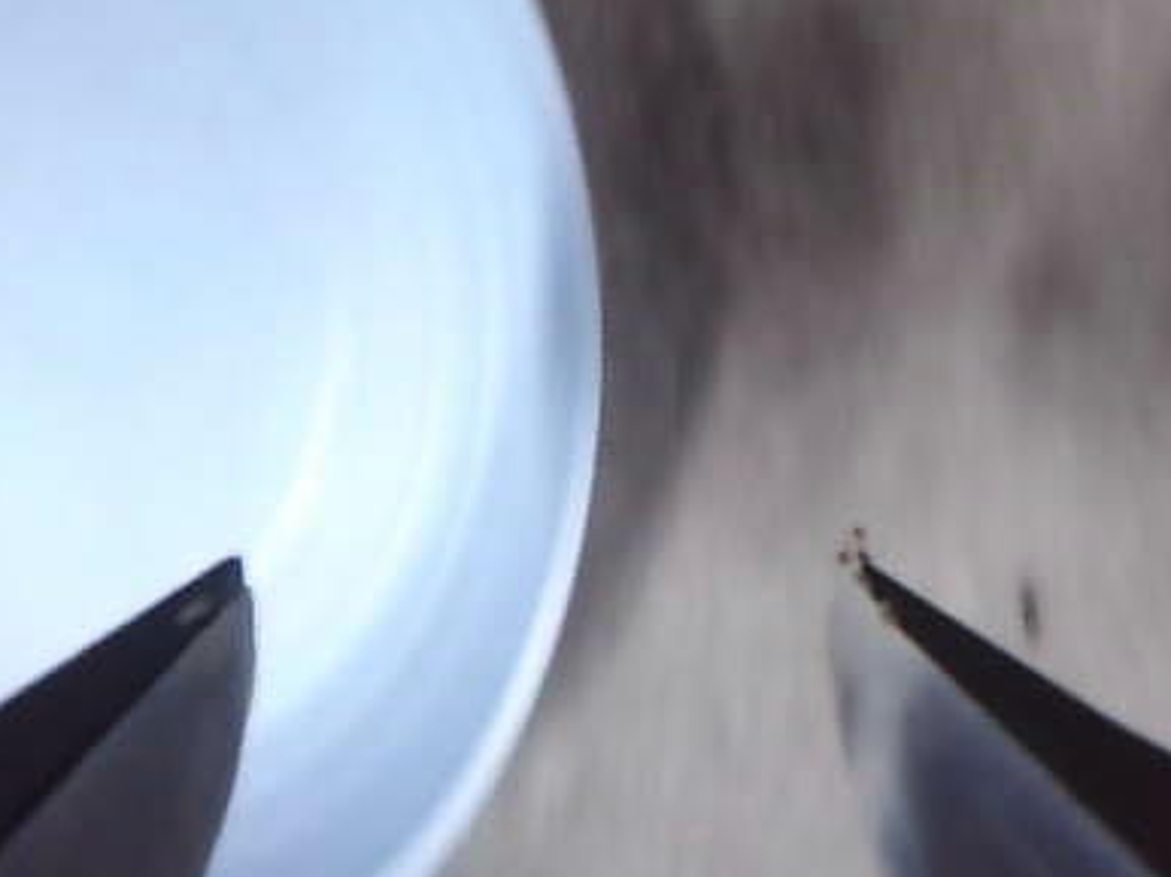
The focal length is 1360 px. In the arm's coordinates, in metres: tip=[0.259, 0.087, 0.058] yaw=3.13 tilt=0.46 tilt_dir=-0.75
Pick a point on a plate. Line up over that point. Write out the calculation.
Plate: at (71, 195)
Spot straight below the gripper: (664, 506)
Offset right in the picture ≈ -0.089 m
Offset up in the picture ≈ 0.039 m
Picture right, in the arm's axes = (cos(yaw), sin(yaw)) = (cos(3.13), sin(3.13)) = (-1.000, 0.012)
Picture up, in the arm's axes = (-sin(yaw), cos(yaw)) = (-0.012, -1.000)
Move = offset right * picture right + offset up * picture up = -0.089 * (-1.000, 0.012) + 0.039 * (-0.012, -1.000) = (0.089, -0.040) m
Goal = tip + move = (0.259, 0.087) + (0.089, -0.040) = (0.348, 0.047) m
Distance to move = sqrt(0.089^2 + (-0.040)^2) = 0.098 m
Already lined up (within 0.02 m)? 0.098 >= 0.02, so no
